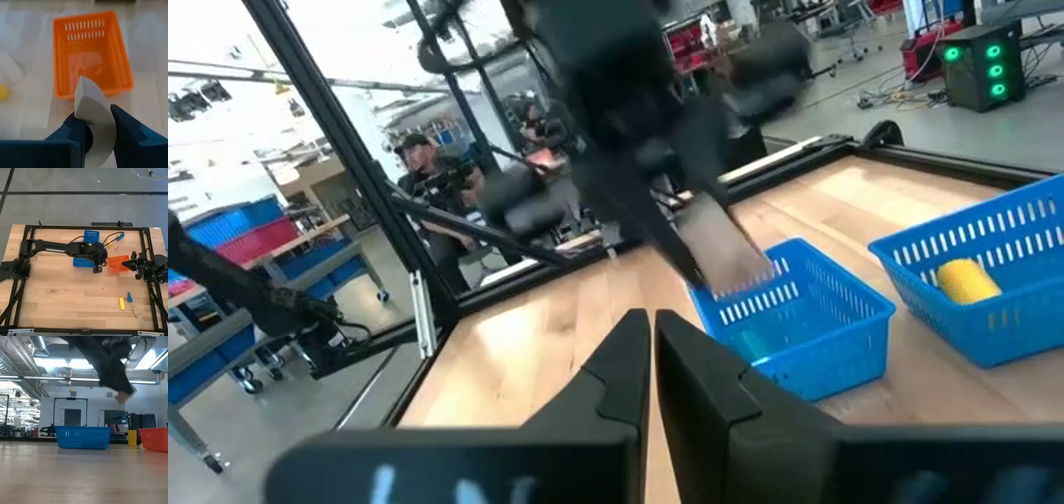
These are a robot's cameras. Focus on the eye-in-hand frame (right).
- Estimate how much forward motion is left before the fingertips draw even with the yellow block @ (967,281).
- Roughly 20.1cm.
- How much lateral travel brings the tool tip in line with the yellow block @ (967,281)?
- 24.1cm to the right.
